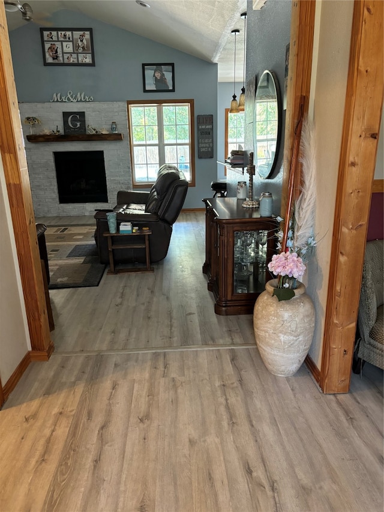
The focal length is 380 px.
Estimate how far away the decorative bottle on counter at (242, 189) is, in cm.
365.4
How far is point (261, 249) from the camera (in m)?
3.088
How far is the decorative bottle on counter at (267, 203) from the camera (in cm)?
297.5
